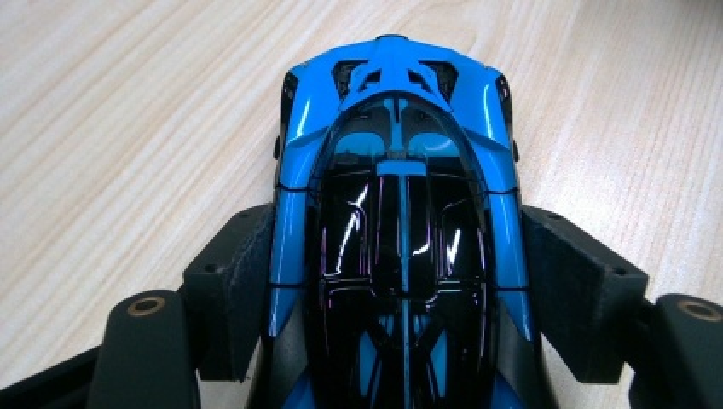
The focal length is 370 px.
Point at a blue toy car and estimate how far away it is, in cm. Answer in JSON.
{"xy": [398, 276], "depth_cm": 7.2}
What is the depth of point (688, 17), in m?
0.142
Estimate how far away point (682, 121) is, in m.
0.125
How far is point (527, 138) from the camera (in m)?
0.126
